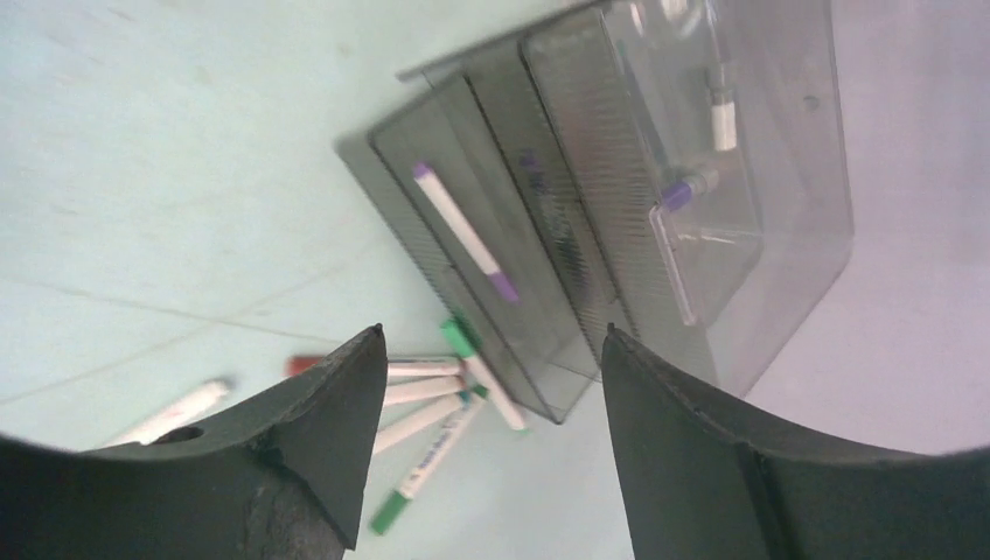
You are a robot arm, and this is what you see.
Operator: In a horizontally flipped copy of this photo, which side would the purple-tipped pen located at column 461, row 233 be on compared with the white pen located at column 175, row 411, right or left?
Robot: left
Operator: If this shot were displayed mirrored, like a selfie preview, is the purple-tipped pen located at column 461, row 233 on the right or left of the white pen located at column 175, row 411?
Robot: left
Operator: Using screen coordinates where y increases downward, is the dy needed to move a cursor from the markers located at column 432, row 415 to the purple-tipped pen located at column 461, row 233 negative or positive?
Robot: negative
